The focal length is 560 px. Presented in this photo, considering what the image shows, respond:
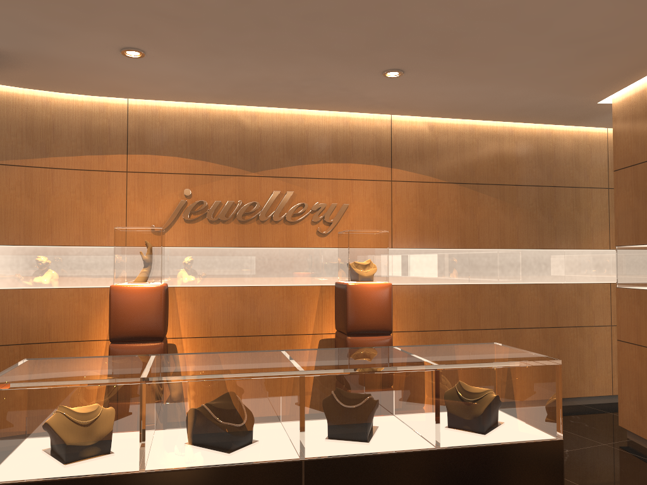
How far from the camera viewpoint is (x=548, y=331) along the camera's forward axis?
6564 mm

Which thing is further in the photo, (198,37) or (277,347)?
(277,347)

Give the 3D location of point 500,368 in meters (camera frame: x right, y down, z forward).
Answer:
(0.82, 0.58, 2.59)

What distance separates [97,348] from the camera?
5459 mm

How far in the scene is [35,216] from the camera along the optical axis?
5.30m

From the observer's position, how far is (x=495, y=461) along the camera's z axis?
8.40ft

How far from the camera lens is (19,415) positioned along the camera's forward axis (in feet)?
7.03

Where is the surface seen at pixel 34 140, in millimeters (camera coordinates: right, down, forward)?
(-2742, -968, 5316)

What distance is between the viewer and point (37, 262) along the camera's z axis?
530cm

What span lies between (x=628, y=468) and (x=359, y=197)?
3498 millimetres

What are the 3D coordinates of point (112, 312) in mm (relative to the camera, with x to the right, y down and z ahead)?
(-1791, 592, 4748)

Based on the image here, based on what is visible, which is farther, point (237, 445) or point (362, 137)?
point (362, 137)

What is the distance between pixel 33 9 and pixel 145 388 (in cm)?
273

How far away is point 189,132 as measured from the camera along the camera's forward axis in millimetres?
5744

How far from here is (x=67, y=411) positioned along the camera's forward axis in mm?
2179

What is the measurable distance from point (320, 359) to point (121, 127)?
3.92m

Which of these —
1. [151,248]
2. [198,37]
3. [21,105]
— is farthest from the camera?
[21,105]

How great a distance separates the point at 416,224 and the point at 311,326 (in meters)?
1.62

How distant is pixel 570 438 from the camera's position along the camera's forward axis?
539 centimetres

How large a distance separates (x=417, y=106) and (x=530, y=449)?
13.1 feet

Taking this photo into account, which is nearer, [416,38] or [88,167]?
[416,38]

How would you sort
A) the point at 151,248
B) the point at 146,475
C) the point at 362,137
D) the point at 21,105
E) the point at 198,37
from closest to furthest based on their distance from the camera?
the point at 146,475, the point at 198,37, the point at 151,248, the point at 21,105, the point at 362,137

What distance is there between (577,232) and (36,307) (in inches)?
235
